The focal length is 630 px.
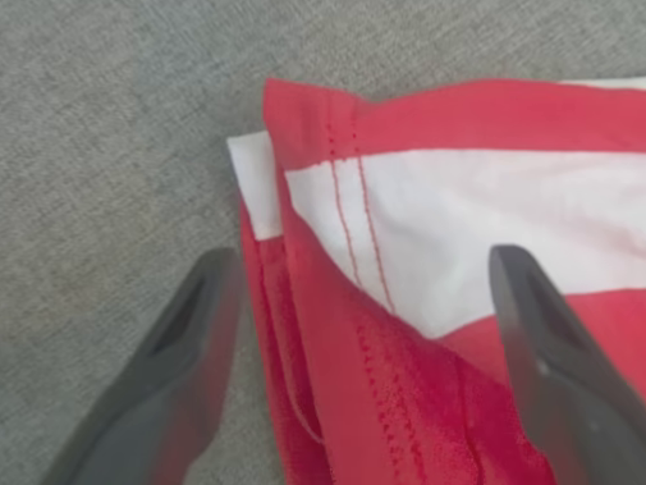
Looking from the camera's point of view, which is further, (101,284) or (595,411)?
(101,284)

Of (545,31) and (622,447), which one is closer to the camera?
(622,447)

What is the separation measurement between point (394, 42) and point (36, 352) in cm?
11.3

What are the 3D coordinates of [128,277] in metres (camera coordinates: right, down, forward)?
(-0.045, 0.008, 0.153)

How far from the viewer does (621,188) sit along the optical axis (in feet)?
0.453

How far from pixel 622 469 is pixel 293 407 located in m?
0.096

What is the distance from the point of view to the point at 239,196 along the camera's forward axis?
6.13 inches

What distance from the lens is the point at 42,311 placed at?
150mm

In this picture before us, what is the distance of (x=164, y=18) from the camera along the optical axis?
15.3cm

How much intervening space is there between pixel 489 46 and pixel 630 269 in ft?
0.225

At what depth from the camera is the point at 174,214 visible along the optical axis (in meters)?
0.154

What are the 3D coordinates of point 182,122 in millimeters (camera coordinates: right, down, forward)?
(-34, -29, 153)

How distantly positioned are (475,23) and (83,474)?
0.463ft

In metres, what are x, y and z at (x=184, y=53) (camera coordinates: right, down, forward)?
(-0.033, -0.046, 0.153)

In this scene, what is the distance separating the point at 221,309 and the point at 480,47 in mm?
107

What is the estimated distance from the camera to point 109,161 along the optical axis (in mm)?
152

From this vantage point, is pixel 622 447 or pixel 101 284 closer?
pixel 622 447

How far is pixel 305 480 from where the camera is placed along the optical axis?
0.159 m

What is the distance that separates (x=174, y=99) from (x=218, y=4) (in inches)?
1.03

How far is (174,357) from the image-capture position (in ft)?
0.294

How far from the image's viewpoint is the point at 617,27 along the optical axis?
172mm
